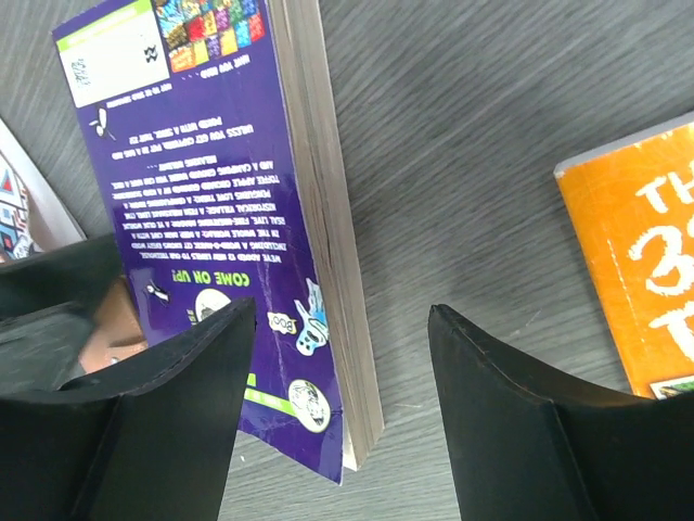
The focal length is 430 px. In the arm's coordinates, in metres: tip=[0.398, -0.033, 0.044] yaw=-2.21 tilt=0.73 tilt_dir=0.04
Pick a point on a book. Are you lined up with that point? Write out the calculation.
Book: at (203, 98)
Spot straight below the gripper: (375, 285)
Offset right in the picture ≈ -0.058 m
Offset up in the picture ≈ 0.071 m
Picture right, in the arm's axes = (cos(yaw), sin(yaw)) = (cos(-2.21), sin(-2.21)) = (-0.597, -0.803)
Picture up, in the arm's axes = (-sin(yaw), cos(yaw)) = (0.803, -0.597)
Move = offset right × picture right + offset up × picture up = -0.058 × (-0.597, -0.803) + 0.071 × (0.803, -0.597) = (0.092, 0.004) m
Goal = tip + move = (0.398, -0.033) + (0.092, 0.004) = (0.490, -0.029) m
Distance to move = √(0.092² + 0.004²) = 0.092 m
Lined up (within 0.02 m)? 0.092 ≥ 0.02, so no
